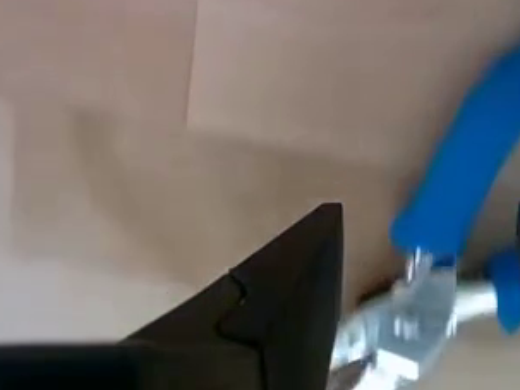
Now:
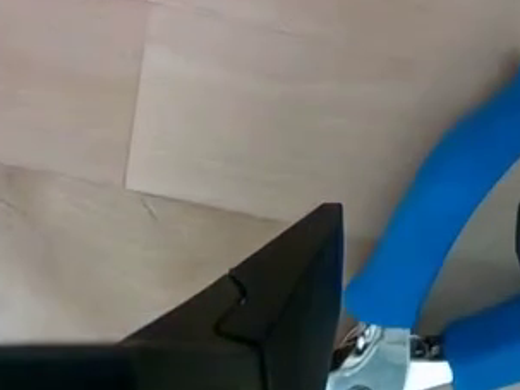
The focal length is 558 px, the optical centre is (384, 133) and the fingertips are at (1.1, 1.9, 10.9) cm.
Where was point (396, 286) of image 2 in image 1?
[441, 217]
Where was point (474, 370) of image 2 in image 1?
[516, 300]
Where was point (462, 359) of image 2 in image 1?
[505, 290]
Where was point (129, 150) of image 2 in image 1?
[189, 90]
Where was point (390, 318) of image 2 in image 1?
[437, 246]
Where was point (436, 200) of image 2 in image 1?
[477, 137]
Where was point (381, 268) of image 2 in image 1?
[427, 202]
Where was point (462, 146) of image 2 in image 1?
[501, 86]
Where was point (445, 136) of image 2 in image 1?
[484, 76]
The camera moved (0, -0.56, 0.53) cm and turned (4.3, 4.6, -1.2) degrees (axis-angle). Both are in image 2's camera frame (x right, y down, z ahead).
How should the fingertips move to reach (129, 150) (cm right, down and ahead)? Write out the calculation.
Match in image 1: (189, 90)
Lens distortion: small
Corrected for the turn = (189, 90) rotated by (-4.3, -4.6, 1.2) degrees = (138, 127)
Shift in y = 127 − 150 = -23 px
Pixels from centre = 127 − 133 = -6 px
Depth = (focal length × move down − pixels from centre × move ahead) ÷ shift = (558 × (-0.56) − (-6) × 0.53) ÷ (-23) = (-312.48 − (-3.18)) ÷ (-23) = -309.3 ÷ (-23) = 13.4 cm
Right of the camera = (x − centre x) × depth ÷ focal length = (129 − 384) × 13.4 ÷ 558 = -6.1 cm
Down from the camera = (y − centre y) × depth ÷ focal length = (150 − 133) × 13.4 ÷ 558 = 0.4 cm
From the fingertips = (right, down, depth) − fingertips = (-6.1, 0.4, 13.4) − (1.1, 1.9, 10.9) = (-7.2, -1.5, 2.5) cm
Between the fingers? no
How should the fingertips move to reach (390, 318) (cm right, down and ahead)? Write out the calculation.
Match in image 1: (437, 246)
Lens distortion: small
Corrected for the turn = (437, 246) rotated by (-4.3, -4.6, 1.2) degrees = (390, 290)
Shift in y = 290 − 318 = -28 px
Pixels from centre = 290 − 133 = 157 px
Depth = (focal length × move down − pixels from centre × move ahead) ÷ shift = (558 × (-0.56) − 157 × 0.53) ÷ (-28) = (-312.48 − 83.21) ÷ (-28) = -395.69 ÷ (-28) = 14.1 cm
Right of the camera = (x − centre x) × depth ÷ focal length = (390 − 384) × 14.1 ÷ 558 = 0.2 cm
Down from the camera = (y − centre y) × depth ÷ focal length = (318 − 133) × 14.1 ÷ 558 = 4.7 cm
From the fingertips = (right, down, depth) − fingertips = (0.2, 4.7, 14.1) − (1.1, 1.9, 10.9) = (-0.9, 2.8, 3.2) cm
Between the fingers? no
